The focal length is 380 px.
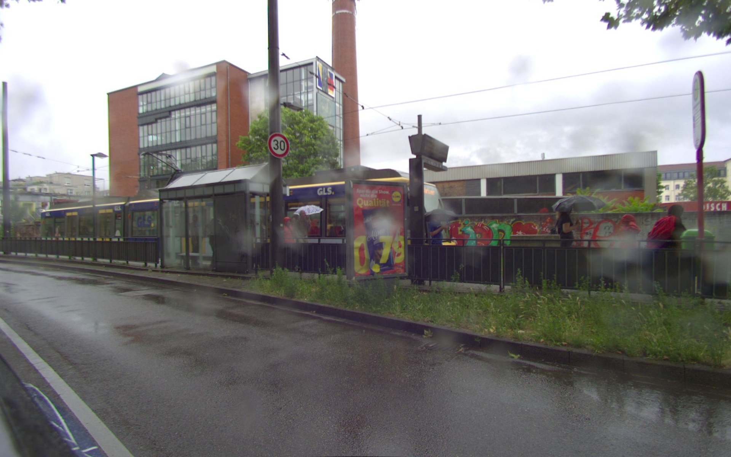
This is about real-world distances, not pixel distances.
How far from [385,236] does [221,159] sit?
34501mm

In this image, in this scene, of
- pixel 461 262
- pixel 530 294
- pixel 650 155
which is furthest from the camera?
pixel 650 155

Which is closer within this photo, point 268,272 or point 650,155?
point 268,272

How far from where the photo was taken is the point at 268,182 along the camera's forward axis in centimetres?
1121

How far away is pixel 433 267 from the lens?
7847mm

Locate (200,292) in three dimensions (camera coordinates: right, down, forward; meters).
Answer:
(-4.01, 1.60, 9.56)

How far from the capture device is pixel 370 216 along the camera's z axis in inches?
287

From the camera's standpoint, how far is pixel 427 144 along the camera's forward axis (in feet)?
26.9

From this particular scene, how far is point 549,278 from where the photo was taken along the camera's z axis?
6781mm

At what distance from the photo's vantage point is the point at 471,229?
16858 millimetres

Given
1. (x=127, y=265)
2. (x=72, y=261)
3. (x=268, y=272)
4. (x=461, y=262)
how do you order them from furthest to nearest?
1. (x=72, y=261)
2. (x=127, y=265)
3. (x=268, y=272)
4. (x=461, y=262)

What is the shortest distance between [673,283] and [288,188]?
9562 millimetres

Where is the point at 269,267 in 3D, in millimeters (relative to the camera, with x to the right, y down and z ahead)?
(-2389, 1037, 10013)

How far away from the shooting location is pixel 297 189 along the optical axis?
42.7 ft

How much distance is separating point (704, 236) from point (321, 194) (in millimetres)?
9355

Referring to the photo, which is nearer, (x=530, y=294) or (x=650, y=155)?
(x=530, y=294)

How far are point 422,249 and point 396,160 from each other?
6.19 ft

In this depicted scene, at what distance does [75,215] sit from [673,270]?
88.2ft

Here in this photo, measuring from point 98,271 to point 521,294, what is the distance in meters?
14.7

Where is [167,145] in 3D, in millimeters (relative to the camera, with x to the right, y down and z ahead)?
(-20974, -8623, 41373)

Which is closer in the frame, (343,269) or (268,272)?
(343,269)

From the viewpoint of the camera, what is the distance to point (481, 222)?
16679 millimetres

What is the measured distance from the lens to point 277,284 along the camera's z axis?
8.76 metres
